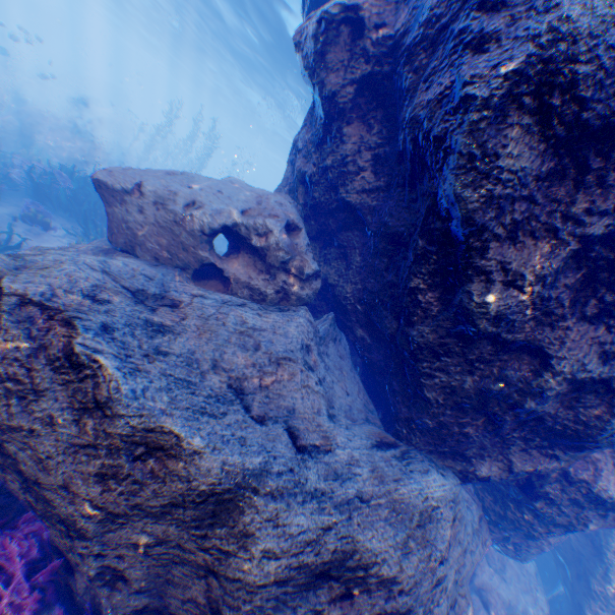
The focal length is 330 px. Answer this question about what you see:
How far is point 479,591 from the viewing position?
7930mm

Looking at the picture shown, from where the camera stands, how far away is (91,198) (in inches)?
474

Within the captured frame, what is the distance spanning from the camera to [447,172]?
2.86 m

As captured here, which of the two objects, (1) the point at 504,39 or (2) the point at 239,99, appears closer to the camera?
(1) the point at 504,39

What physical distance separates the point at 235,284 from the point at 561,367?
14.4ft

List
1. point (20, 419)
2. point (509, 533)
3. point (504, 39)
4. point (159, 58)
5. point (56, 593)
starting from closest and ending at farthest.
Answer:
point (504, 39)
point (20, 419)
point (56, 593)
point (509, 533)
point (159, 58)

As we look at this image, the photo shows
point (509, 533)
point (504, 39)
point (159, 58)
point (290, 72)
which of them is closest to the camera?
point (504, 39)

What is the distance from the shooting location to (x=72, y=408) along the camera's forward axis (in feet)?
9.80

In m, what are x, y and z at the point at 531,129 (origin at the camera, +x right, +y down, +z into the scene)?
(1.70, -1.35, 2.43)

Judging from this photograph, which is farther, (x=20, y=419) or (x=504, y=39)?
(x=20, y=419)

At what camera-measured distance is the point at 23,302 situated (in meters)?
3.17

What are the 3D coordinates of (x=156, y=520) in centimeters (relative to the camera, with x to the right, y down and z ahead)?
(-140, 199, 306)

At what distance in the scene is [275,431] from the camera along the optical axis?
3.61 metres

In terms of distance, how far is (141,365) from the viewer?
10.6ft

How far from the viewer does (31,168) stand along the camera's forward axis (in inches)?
462

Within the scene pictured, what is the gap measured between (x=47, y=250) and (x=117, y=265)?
2.55ft

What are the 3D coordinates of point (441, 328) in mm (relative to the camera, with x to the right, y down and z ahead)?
(1499, 239, 3600)

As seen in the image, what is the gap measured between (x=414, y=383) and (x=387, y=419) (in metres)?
1.56

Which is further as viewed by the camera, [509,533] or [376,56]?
[509,533]

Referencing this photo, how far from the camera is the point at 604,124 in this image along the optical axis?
2.35 m

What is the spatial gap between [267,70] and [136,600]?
27799 millimetres

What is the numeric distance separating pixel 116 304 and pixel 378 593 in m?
4.20

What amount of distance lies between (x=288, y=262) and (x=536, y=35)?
12.2ft
